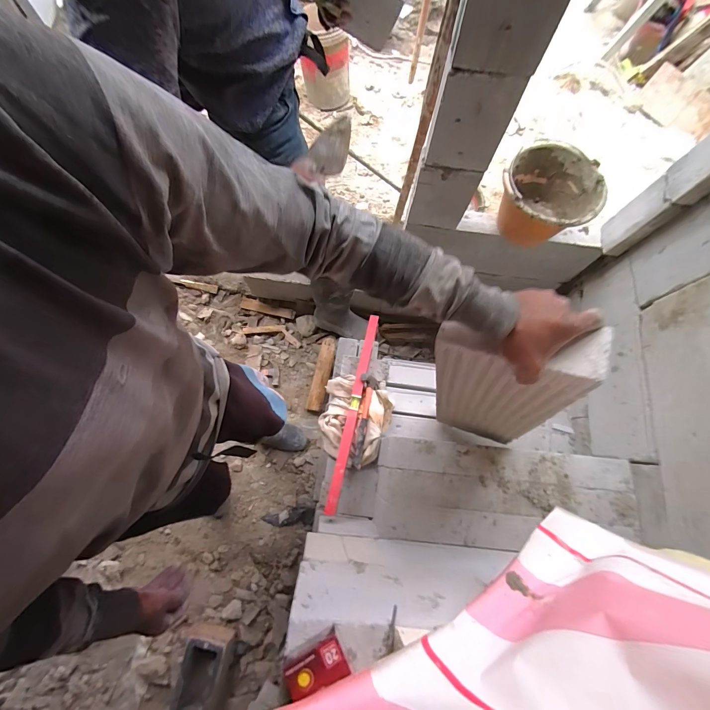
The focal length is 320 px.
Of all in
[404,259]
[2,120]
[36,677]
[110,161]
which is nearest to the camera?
[2,120]

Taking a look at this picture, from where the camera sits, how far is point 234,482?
4.298 ft

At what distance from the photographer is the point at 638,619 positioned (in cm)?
21.9

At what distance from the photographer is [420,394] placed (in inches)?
40.61

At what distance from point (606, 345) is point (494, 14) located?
20.28 inches

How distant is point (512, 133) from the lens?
6.401 feet

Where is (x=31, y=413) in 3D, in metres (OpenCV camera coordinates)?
(-0.160, 0.029, 0.159)

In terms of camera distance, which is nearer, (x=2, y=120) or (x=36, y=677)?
(x=2, y=120)

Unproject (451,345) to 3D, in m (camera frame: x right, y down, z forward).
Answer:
(0.130, -0.012, 0.433)

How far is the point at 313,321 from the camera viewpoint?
1490mm

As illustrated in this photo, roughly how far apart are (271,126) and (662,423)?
115.0 cm

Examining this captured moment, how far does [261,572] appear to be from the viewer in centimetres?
121.9

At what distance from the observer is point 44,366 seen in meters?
0.16

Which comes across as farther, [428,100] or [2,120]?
[428,100]

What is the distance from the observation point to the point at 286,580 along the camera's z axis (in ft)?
3.96

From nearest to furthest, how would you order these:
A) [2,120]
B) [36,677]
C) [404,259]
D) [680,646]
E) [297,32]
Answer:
[2,120] → [680,646] → [404,259] → [297,32] → [36,677]

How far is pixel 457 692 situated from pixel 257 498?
121.0cm

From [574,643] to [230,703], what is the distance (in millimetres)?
1429

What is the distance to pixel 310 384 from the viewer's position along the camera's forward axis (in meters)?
1.43

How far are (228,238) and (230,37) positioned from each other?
599 millimetres

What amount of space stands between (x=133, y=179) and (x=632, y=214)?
1.08 meters

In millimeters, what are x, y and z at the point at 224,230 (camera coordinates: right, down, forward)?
(-99, -95, 245)

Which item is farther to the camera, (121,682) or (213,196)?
(121,682)
